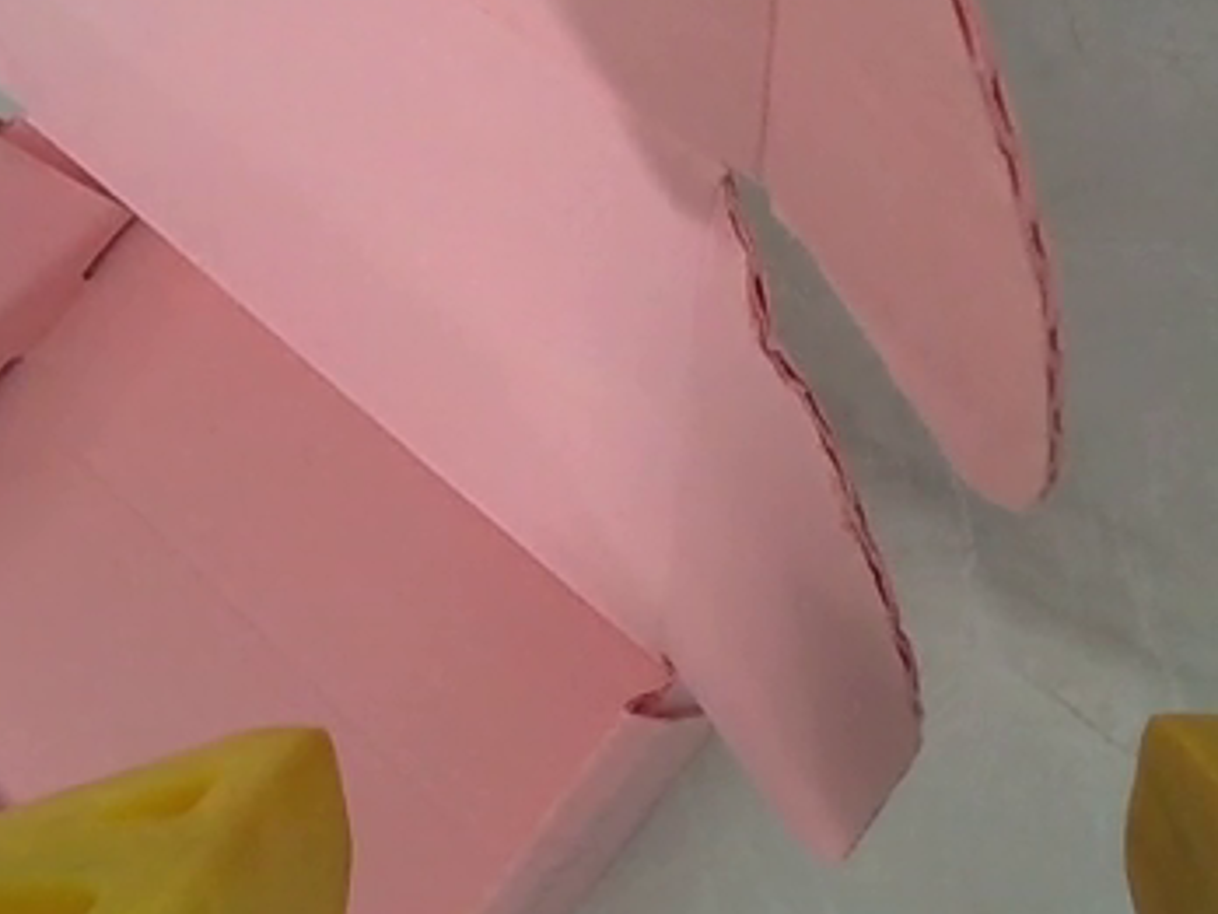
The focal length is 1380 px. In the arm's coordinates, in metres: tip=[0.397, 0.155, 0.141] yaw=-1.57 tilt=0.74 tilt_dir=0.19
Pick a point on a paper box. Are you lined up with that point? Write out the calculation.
Paper box: at (309, 141)
Going straight down, the gripper lands at: (873, 723)
Gap right in the image ≈ -0.053 m
Gap up in the image ≈ 0.065 m
Image right, in the arm's axes = (cos(yaw), sin(yaw)) = (cos(-1.57), sin(-1.57)) = (0.001, -1.000)
Image up, in the arm's axes = (-sin(yaw), cos(yaw)) = (1.000, 0.001)
Move = gap right × image right + gap up × image up = -0.053 × (0.001, -1.000) + 0.065 × (1.000, 0.001) = (0.065, 0.053) m
New position = tip + move = (0.397, 0.155) + (0.065, 0.053) = (0.462, 0.208) m
Length of the move = √(0.065² + 0.053²) = 0.084 m
Lined up (within 0.02 m)? 0.084 ≥ 0.02, so no
